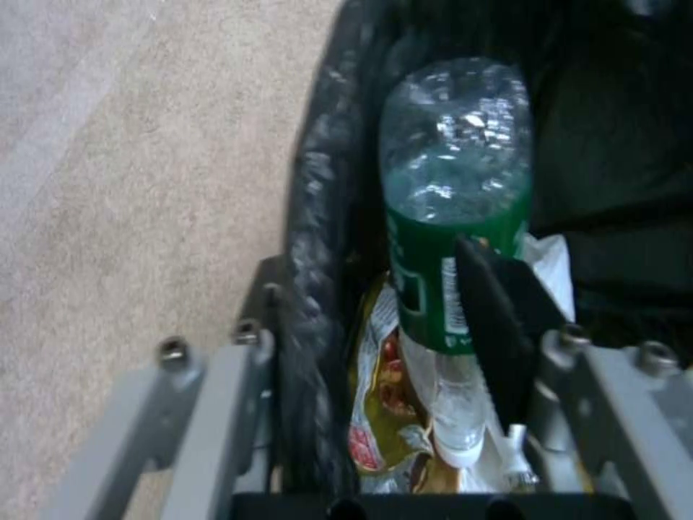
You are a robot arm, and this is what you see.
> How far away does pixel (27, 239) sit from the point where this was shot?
Roughly 32.3 cm from the viewpoint.
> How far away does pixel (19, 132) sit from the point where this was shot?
Roughly 35.0 cm from the viewpoint.
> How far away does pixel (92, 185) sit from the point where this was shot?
Roughly 34.3 cm from the viewpoint.
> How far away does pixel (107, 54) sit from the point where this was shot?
Roughly 38.3 cm from the viewpoint.
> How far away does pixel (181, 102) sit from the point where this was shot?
Roughly 37.6 cm from the viewpoint.
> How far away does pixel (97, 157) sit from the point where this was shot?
Roughly 35.1 cm from the viewpoint.
